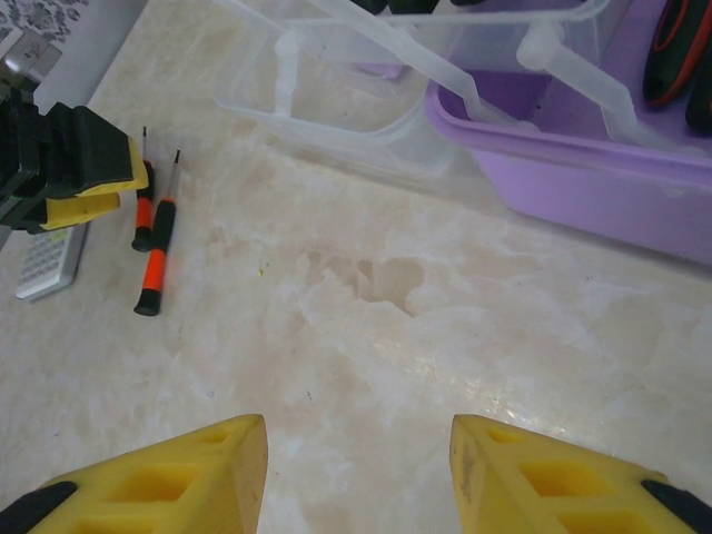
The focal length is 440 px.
Measured from the camera, pixel (391, 172) is 24.6 centimetres away.
Measured from the camera, pixel (633, 350) is 15.8 centimetres away.
Measured from the camera, pixel (422, 81) is 25.7 centimetres away.
Measured from the camera, pixel (419, 398) is 19.3 centimetres away.
Measured from the camera, pixel (33, 47) is 29.2 centimetres away.
Measured from the camera, pixel (22, 384) is 37.8 centimetres away.
Looking through the camera, pixel (474, 445) is about 7.7 centimetres away.
